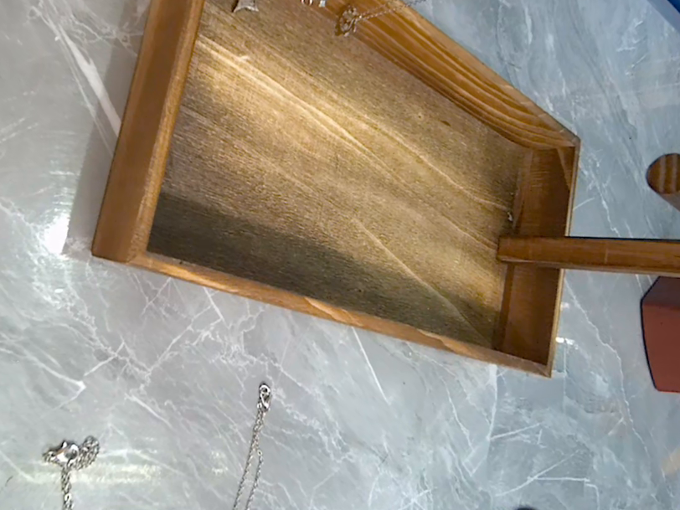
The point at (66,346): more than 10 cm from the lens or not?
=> Yes.
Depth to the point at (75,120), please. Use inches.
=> 8 in.
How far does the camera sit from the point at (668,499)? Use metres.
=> 0.65 m.
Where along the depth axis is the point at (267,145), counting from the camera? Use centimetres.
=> 27 cm.
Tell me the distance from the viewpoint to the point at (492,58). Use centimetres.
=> 41 cm.
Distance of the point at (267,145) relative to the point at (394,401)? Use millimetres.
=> 164 mm.
